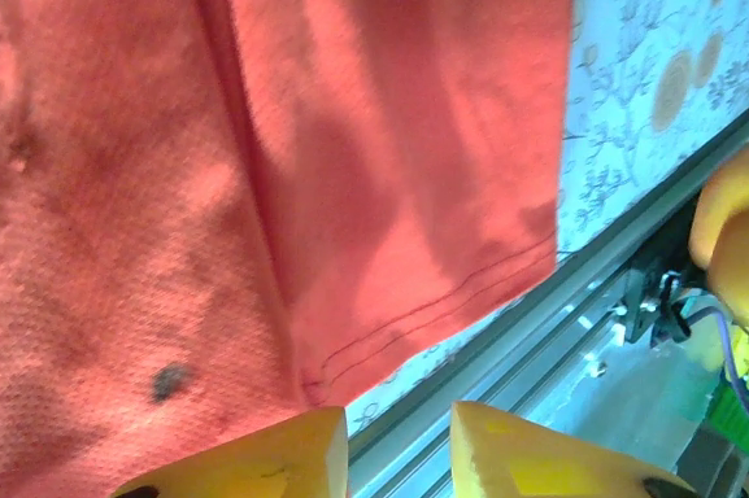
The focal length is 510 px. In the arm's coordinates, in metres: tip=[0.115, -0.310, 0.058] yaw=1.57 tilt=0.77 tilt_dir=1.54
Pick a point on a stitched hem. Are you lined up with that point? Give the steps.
Stitched hem: at (425, 309)
Spot straight below the gripper: (301, 352)
Error right in the image ≈ 0.045 m
Error up in the image ≈ -0.012 m (measured in the arm's xy plane; from this camera angle, the point appears above the landing spot)
Image right, in the arm's axes = (cos(yaw), sin(yaw)) = (cos(1.57), sin(1.57)) = (0.001, 1.000)
Image up, in the arm's axes = (-sin(yaw), cos(yaw)) = (-1.000, 0.001)
Move = error right × image right + error up × image up = 0.045 × (0.001, 1.000) + (-0.012) × (-1.000, 0.001) = (0.012, 0.045) m
New position = tip + move = (0.115, -0.310) + (0.012, 0.045) = (0.127, -0.265) m
Length of the move = √(0.012² + 0.045²) = 0.047 m
Lined up (within 0.02 m)? 0.047 ≥ 0.02, so no
